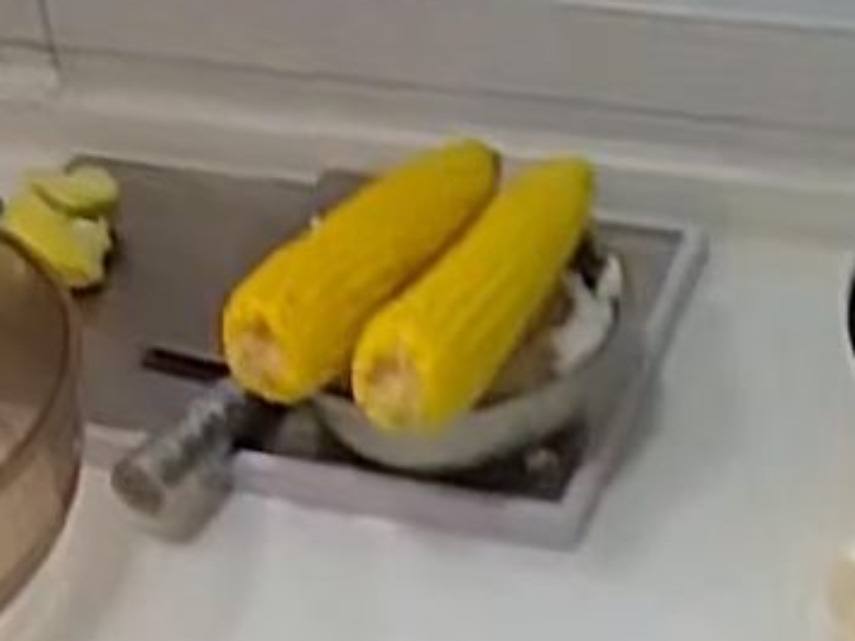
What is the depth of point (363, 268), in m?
0.837
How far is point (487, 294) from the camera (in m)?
0.815
